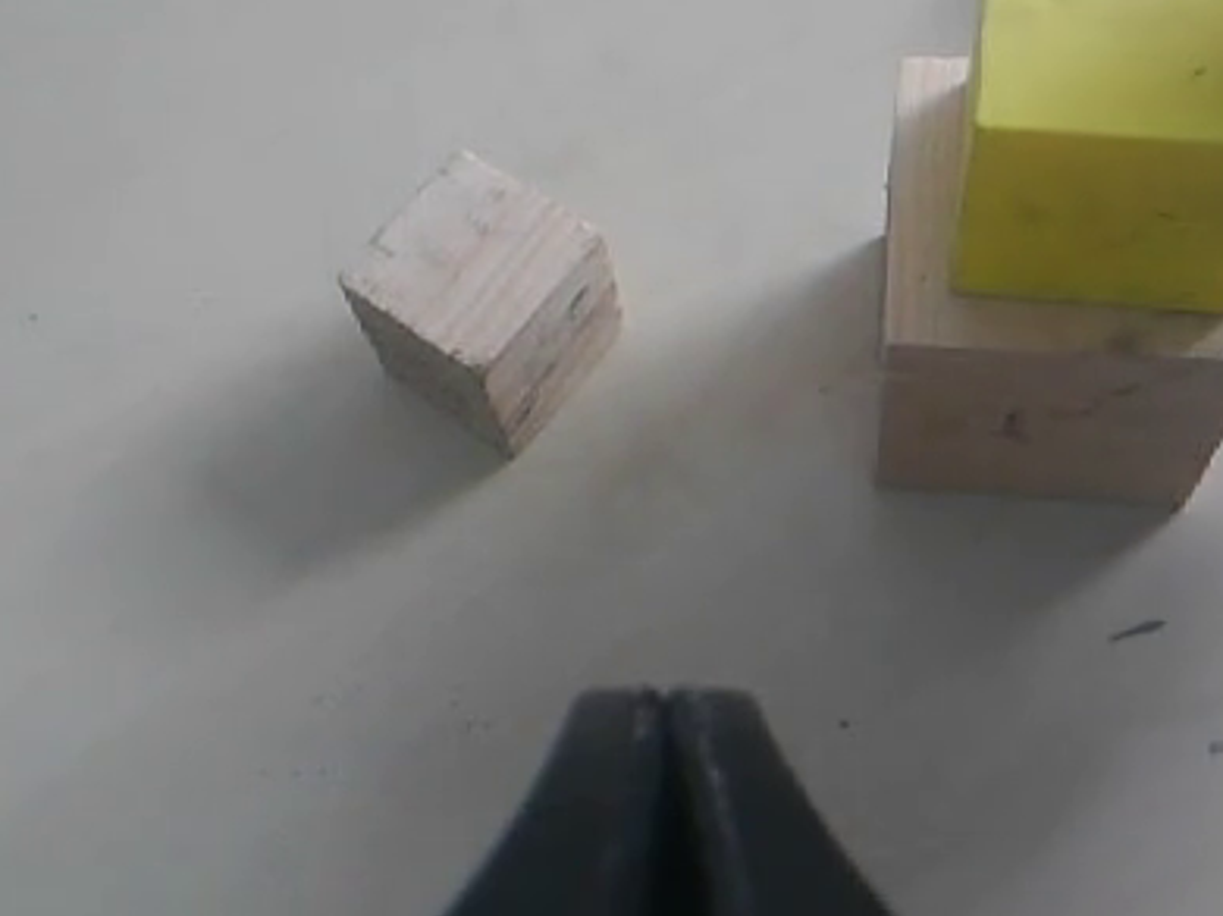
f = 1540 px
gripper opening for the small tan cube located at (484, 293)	2.5 inches
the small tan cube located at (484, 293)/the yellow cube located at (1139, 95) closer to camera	the yellow cube
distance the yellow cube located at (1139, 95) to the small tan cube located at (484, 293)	6.6 inches
